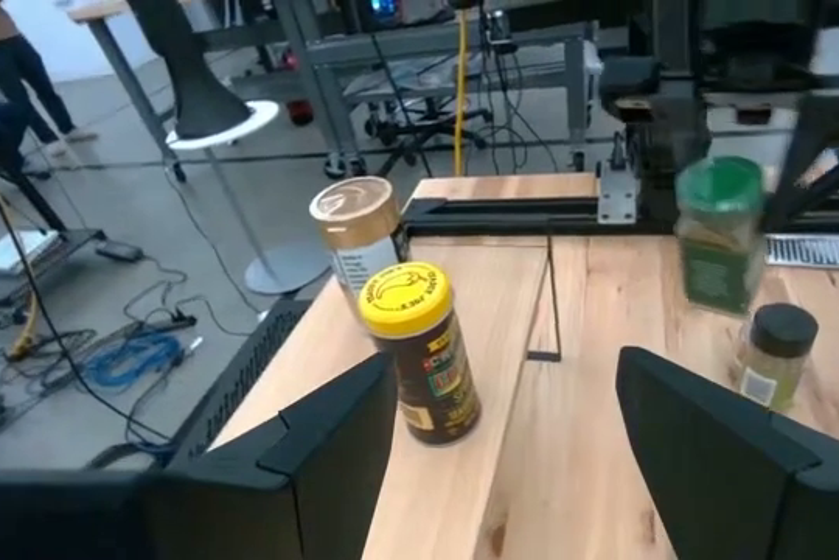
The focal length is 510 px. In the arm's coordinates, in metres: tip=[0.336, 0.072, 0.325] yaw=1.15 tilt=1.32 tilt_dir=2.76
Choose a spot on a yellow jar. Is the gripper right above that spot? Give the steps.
Yellow jar: at (418, 350)
Spot straight below the gripper: below the picture
Gap right in the picture: about -0.051 m
Gap up in the picture: about 0.114 m
Picture right, in the arm's axes = (cos(yaw), sin(yaw)) = (cos(1.15), sin(1.15)) = (0.408, 0.913)
Picture up, in the arm's axes = (-sin(yaw), cos(yaw)) = (-0.913, 0.408)
Move = gap right * picture right + gap up * picture up = -0.051 * (0.408, 0.913) + 0.114 * (-0.913, 0.408) = (-0.125, 0.000) m
Goal = tip + move = (0.336, 0.072) + (-0.125, 0.000) = (0.211, 0.072) m
Distance to move = sqrt((-0.125)^2 + 0.000^2) = 0.125 m
Lined up (within 0.02 m)? 0.125 >= 0.02, so no
